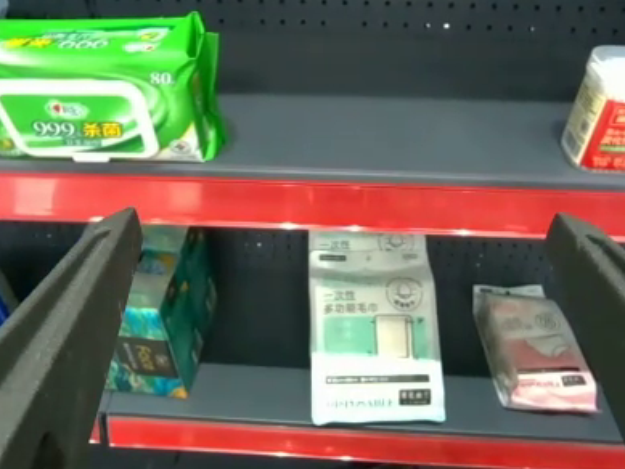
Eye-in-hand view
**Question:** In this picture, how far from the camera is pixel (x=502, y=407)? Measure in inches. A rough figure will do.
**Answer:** 28 in

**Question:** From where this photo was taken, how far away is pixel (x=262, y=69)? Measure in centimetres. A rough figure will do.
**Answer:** 58 cm

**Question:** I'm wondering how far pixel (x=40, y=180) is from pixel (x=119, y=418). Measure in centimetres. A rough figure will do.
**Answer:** 40 cm

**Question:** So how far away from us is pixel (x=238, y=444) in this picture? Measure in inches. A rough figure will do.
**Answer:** 27 in

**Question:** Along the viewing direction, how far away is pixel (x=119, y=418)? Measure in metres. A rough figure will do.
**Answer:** 0.70 m

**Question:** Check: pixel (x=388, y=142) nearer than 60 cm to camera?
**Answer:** Yes

